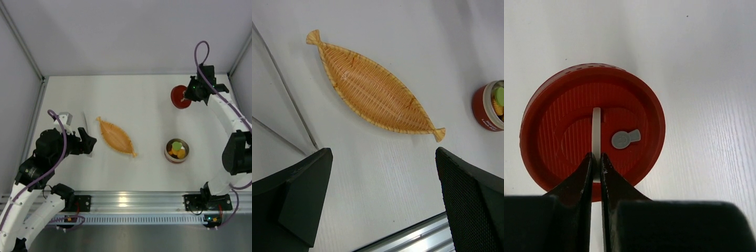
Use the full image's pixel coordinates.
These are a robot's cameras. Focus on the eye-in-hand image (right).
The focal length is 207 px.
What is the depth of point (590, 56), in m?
0.311
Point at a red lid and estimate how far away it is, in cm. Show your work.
Pixel: (549, 126)
Endpoints: (520, 130), (664, 121)
Size in the image = √((664 - 520)² + (130 - 121)²) = 144 px
Real size ≈ 10.6 cm
Distance = focal length × real size / size in the image = 207 × 10.6 / 144 = 15.2 cm
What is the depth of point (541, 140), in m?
0.157
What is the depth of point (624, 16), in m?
0.287
